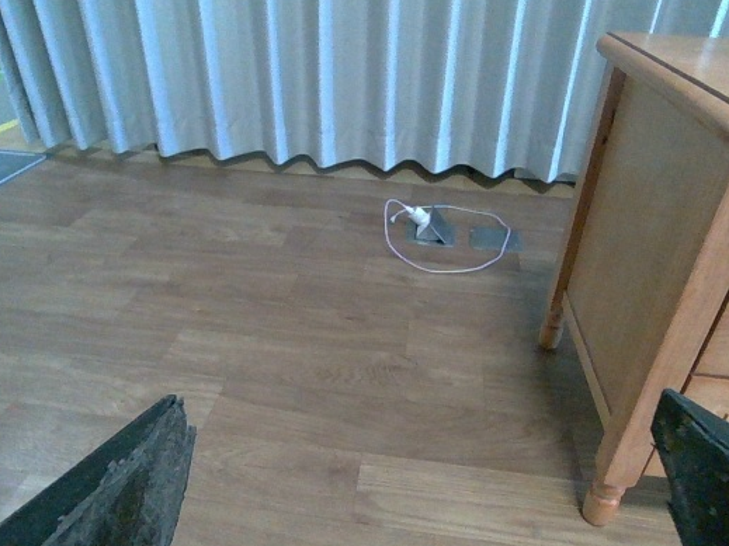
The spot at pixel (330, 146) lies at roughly 172 centimetres from the camera.
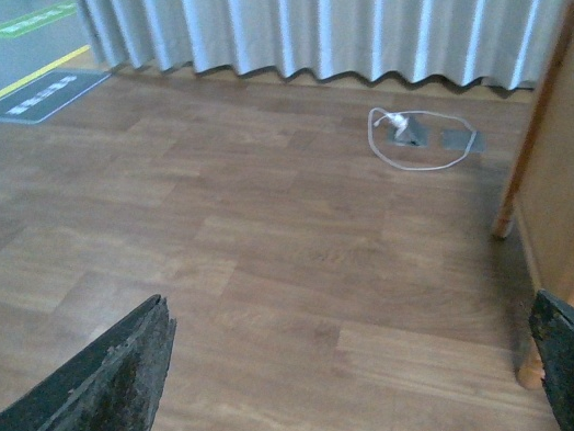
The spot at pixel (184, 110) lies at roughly 156 centimetres from the camera.
